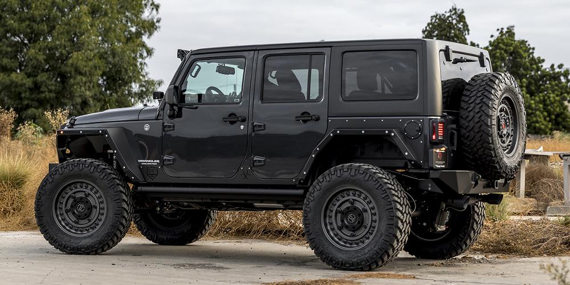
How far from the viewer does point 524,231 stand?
31.5 ft

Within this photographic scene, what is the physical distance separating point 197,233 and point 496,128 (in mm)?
4229

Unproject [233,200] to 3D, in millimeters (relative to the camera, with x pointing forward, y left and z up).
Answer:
(8961, 538, -609)

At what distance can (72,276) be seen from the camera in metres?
7.48

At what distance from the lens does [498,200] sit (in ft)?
29.1

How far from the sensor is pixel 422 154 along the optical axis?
7.90m

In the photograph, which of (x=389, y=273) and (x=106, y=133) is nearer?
(x=389, y=273)

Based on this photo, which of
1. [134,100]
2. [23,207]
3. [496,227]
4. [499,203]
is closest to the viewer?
[499,203]

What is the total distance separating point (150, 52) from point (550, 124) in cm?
2216

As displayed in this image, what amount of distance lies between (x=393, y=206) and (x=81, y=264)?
3.12 metres

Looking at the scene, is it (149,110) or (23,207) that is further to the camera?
(23,207)

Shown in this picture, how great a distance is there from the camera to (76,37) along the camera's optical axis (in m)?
40.3

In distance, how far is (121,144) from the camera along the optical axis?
945cm

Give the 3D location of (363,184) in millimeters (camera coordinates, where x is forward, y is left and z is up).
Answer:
(7906, -726, -385)

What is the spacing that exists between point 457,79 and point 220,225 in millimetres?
4572

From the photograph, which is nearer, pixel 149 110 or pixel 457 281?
pixel 457 281

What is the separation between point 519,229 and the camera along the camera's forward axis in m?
9.73

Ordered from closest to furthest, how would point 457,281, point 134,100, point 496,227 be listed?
point 457,281 < point 496,227 < point 134,100

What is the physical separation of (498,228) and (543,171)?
6291 millimetres

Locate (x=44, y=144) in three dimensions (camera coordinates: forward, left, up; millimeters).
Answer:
(17719, 4954, -41)

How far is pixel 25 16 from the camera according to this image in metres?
39.6

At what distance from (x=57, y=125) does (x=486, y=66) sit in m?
10.9

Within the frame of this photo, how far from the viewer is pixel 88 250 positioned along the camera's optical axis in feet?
30.4
